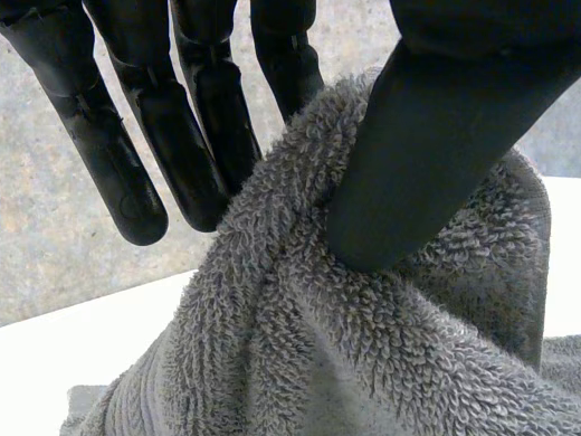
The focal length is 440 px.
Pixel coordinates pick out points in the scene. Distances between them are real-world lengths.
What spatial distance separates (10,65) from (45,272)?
0.295 metres

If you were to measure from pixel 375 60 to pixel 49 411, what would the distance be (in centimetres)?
74.2

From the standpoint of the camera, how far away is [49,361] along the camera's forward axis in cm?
48.3

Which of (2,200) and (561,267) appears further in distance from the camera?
(2,200)

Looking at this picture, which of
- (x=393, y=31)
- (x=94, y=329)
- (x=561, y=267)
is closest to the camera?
(x=561, y=267)

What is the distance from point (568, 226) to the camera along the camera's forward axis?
588mm

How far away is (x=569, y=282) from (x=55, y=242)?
65.7 cm

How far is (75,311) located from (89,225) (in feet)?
0.429

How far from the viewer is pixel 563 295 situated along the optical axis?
1.351 ft

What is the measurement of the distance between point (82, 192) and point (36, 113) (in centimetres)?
12.6

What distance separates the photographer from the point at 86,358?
0.475m

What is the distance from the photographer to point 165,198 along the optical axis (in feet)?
2.288

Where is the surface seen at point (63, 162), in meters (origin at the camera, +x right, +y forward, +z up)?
(-0.333, 0.630, 0.081)

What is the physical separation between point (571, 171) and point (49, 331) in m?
1.148

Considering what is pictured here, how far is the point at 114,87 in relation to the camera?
2.117 feet

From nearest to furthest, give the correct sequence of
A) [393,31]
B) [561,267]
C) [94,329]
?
1. [561,267]
2. [94,329]
3. [393,31]

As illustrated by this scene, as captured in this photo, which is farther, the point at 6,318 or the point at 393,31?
the point at 393,31

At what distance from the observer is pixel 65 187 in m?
0.635

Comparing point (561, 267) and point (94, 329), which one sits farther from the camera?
point (94, 329)

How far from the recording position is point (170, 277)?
70.6cm

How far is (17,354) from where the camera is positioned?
0.513 metres

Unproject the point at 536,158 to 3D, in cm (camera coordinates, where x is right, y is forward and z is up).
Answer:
(55.9, 102.2, 13.5)

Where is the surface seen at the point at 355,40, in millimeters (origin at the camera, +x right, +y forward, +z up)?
(116, 797, 315)
